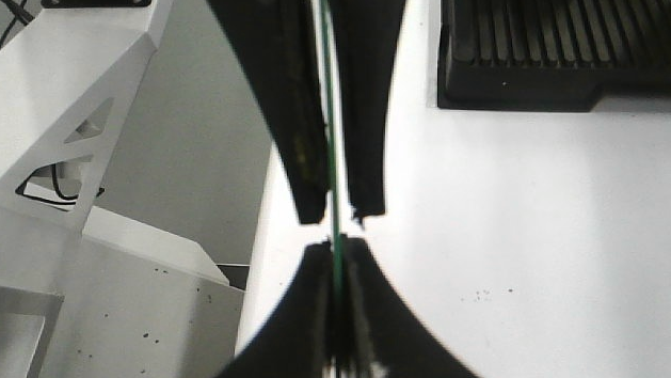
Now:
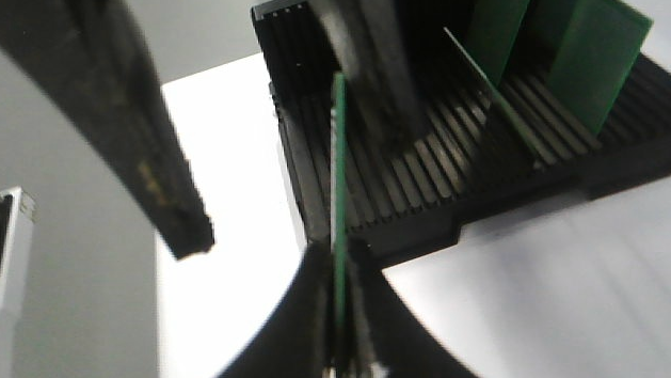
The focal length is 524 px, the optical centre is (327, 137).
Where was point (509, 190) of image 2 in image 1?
[670, 75]
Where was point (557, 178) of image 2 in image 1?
out of view
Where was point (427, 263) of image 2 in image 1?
[552, 120]
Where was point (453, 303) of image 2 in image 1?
[567, 161]
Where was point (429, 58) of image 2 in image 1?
out of view
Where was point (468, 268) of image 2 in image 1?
[592, 137]
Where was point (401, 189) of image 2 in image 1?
[557, 41]
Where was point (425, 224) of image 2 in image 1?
[568, 81]
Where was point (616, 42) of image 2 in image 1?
out of view
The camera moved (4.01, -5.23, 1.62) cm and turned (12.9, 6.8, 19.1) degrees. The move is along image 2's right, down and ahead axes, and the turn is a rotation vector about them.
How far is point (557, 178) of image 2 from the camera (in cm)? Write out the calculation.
Same point in image 1: out of view, so can't triangulate
Depth ≈ 31.5 cm
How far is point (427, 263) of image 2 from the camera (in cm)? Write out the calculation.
Same point in image 1: (552, 120)
Lens distortion: small
With the camera's turn undone = (552, 120) rotated by (-12.9, -6.8, -19.1) degrees = (485, 175)
Shift in y = 175 − 263 = -88 px
Pixels from centre = 175 − 137 = 38 px
Depth = (focal length × move down − pixels from centre × move ahead) / shift = (524 × (-5.23) − 38 × 1.62) / (-88) = (-2740.52 − 61.56) / (-88) = -2802.08 / (-88) = 31.8 cm
